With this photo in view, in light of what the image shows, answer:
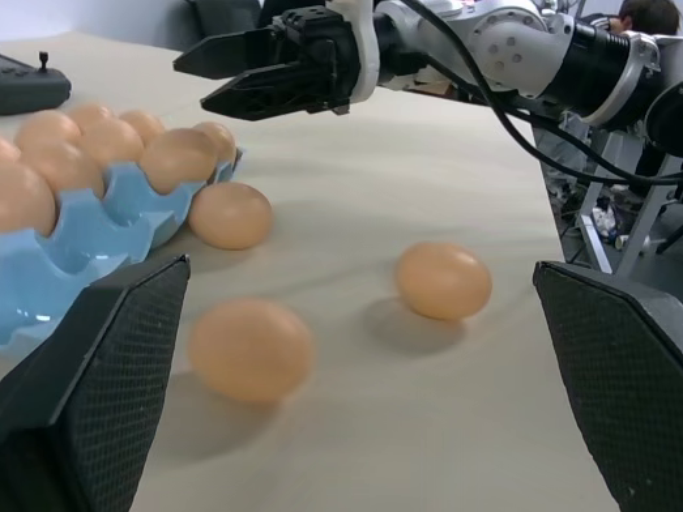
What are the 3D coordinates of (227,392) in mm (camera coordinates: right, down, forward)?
(-44, 52, 196)

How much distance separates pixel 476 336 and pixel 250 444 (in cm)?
13.1

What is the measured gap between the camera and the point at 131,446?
0.07 metres

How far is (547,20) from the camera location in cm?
32.6

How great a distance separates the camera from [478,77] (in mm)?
330

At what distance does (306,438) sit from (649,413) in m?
0.14

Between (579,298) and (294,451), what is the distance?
0.432 ft

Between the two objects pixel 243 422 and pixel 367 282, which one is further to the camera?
pixel 367 282

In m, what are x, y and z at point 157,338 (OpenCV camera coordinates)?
(-0.030, 0.014, 0.084)

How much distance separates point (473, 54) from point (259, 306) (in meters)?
0.23

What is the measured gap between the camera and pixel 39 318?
211mm

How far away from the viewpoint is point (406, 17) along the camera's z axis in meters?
0.33

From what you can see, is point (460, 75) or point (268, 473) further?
point (460, 75)

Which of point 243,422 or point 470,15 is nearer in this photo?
point 243,422

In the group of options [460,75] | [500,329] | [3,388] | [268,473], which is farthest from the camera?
[460,75]

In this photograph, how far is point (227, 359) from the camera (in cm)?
19.0

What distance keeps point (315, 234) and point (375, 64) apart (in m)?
0.11

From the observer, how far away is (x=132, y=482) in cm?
7.4

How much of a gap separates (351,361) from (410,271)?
0.06 meters

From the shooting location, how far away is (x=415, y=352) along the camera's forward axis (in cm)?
24.8

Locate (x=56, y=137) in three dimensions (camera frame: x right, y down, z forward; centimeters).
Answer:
(-16.3, -6.8, 28.5)

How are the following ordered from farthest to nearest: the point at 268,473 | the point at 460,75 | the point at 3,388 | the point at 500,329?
the point at 460,75 → the point at 500,329 → the point at 268,473 → the point at 3,388

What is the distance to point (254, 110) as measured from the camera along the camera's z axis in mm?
319
